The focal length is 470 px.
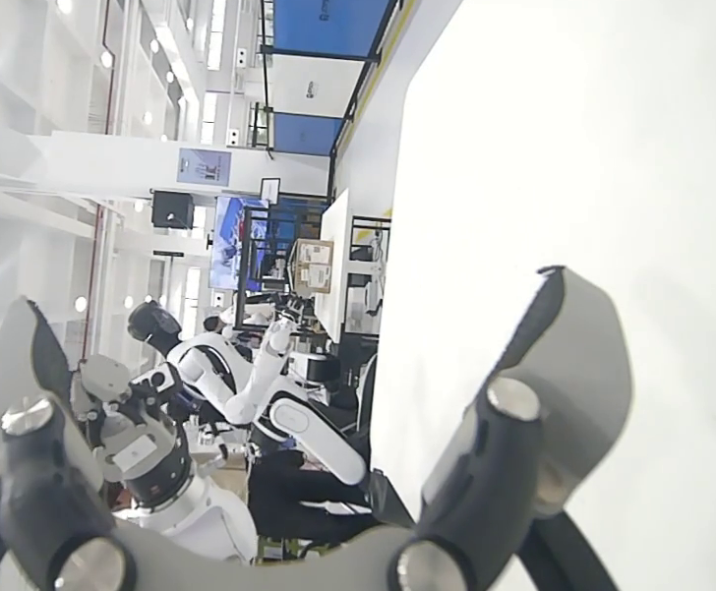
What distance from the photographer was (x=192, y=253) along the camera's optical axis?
5782 millimetres

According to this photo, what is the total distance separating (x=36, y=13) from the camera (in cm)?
420.9

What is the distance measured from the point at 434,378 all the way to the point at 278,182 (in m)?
4.721

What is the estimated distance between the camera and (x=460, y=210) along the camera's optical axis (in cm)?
46.7

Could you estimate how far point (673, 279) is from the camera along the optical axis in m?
0.230

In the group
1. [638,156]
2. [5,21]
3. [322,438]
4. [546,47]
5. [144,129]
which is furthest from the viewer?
[144,129]

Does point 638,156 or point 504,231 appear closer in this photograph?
point 638,156

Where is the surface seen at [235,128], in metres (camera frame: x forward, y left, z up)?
(5.469, 1.587, 2.199)

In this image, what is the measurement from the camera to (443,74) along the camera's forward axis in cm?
55.2

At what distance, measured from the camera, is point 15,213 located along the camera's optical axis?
4.008 metres

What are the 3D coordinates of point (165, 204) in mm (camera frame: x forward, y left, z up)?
(5026, 2338, 1140)

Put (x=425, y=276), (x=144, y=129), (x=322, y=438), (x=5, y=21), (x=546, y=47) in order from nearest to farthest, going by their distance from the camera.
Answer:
1. (x=546, y=47)
2. (x=425, y=276)
3. (x=322, y=438)
4. (x=5, y=21)
5. (x=144, y=129)

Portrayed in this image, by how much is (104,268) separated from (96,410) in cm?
613.0

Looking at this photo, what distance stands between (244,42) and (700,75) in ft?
20.805

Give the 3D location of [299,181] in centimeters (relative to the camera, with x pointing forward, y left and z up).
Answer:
(499.1, 68.2, 132.9)

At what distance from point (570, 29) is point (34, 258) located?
5741 mm

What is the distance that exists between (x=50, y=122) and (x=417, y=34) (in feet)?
14.940

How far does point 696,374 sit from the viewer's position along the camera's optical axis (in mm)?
216

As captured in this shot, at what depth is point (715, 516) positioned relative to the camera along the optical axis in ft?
0.670

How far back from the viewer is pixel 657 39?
0.246 meters

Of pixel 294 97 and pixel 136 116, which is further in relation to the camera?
pixel 136 116

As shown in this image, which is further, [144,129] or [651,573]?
[144,129]

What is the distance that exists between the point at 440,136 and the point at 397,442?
0.382 metres
